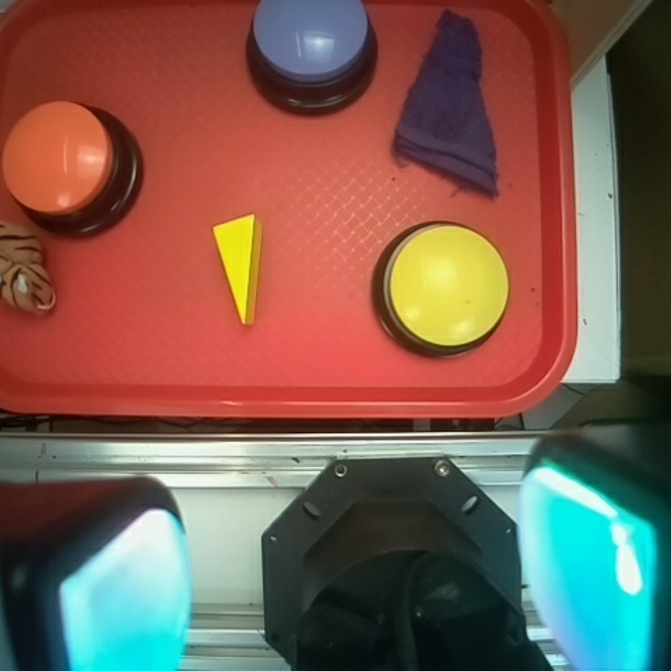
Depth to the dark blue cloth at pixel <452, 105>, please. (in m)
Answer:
0.289 m
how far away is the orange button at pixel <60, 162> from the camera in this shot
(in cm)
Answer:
26.2 cm
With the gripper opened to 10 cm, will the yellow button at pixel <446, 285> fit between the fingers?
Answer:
Yes
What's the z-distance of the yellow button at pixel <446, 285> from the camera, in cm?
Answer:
26.2 cm
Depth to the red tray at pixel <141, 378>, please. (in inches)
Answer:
11.4 in
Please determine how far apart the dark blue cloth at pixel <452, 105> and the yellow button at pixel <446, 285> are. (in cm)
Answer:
12.3 cm
